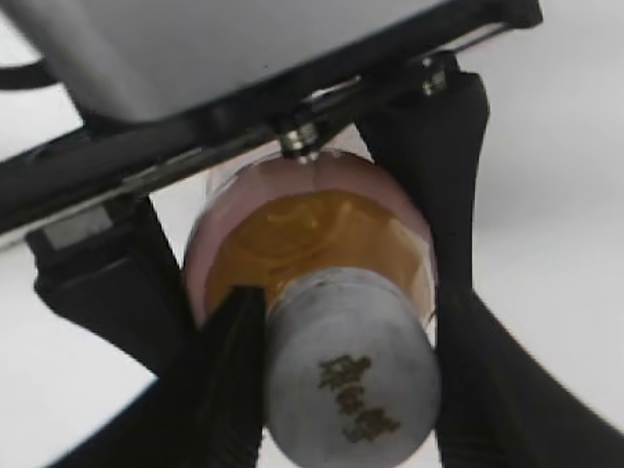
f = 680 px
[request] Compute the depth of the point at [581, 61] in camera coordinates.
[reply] 31.8 centimeters
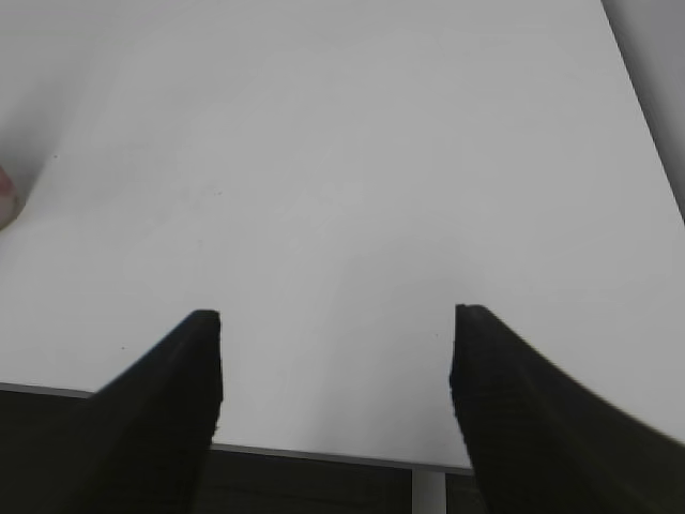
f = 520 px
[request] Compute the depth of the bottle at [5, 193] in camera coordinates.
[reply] 42.3 centimeters
